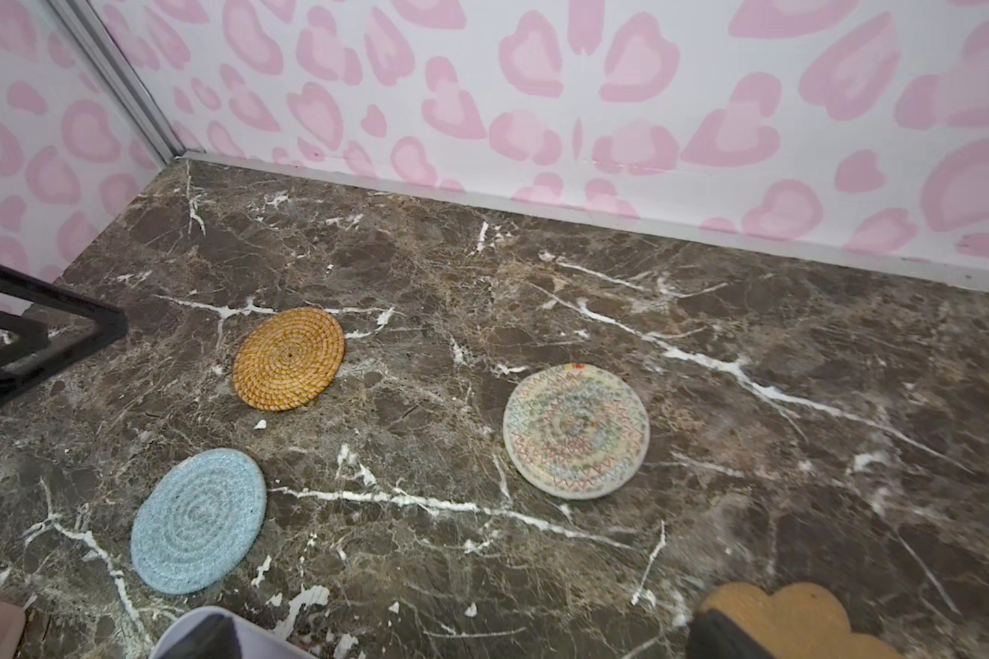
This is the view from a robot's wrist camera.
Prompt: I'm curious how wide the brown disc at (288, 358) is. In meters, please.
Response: Approx. 0.106 meters.

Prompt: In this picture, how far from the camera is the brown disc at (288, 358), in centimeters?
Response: Approx. 42.8 centimeters.

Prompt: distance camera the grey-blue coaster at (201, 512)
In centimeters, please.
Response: Approx. 36.3 centimeters.

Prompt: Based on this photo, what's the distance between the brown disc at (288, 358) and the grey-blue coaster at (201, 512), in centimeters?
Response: Approx. 14.0 centimeters.

